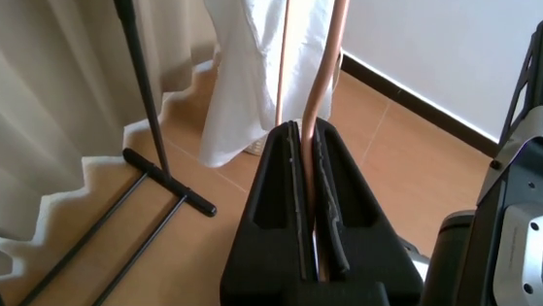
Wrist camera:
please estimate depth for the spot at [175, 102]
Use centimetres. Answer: About 134.6 centimetres.
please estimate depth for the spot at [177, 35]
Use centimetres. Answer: About 107.2 centimetres.
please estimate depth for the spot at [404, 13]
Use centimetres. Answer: About 127.0 centimetres.
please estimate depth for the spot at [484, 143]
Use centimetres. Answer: About 147.4 centimetres.
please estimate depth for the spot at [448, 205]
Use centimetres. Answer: About 133.8 centimetres.
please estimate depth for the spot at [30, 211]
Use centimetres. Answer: About 94.9 centimetres.
